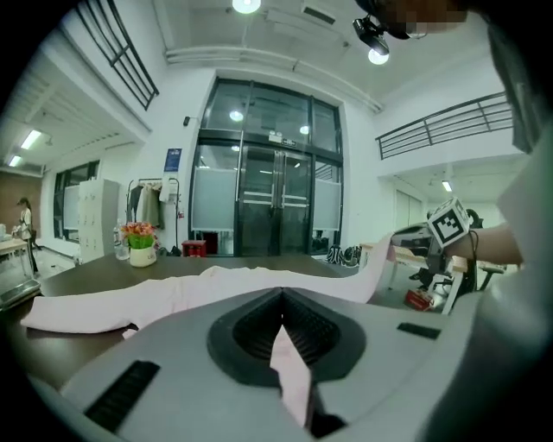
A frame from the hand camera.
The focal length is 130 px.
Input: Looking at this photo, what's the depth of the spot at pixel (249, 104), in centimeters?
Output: 245.9 cm
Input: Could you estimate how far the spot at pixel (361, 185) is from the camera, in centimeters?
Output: 300.4 cm
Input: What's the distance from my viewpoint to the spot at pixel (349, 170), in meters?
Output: 2.916 m
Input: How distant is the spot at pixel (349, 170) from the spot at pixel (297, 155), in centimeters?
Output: 136.5 cm
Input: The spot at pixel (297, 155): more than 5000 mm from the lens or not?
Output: no
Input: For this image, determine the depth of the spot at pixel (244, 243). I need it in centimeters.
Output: 260.9 cm
